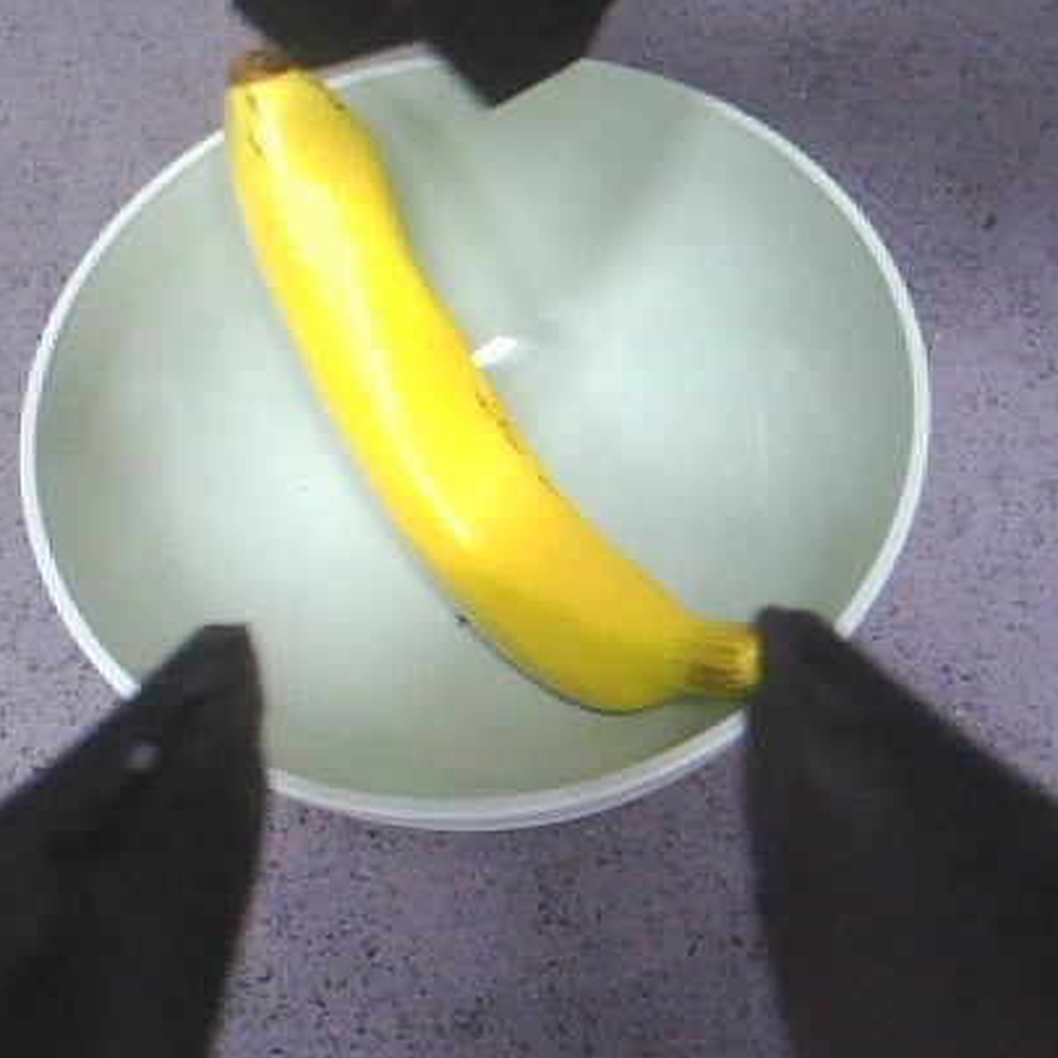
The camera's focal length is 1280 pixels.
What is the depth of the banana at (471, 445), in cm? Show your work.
Physical size ≈ 16.7 cm
Edges: (227, 128), (667, 699)
Size in pixels = √((667 − 227)² + (699 − 128)²) = 721 px
Depth = focal length × physical size / size in pixels = 1280 × 16.7 / 721 = 29.6 cm
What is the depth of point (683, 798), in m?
0.32
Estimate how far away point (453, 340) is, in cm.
30.2
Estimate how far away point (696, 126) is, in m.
0.32
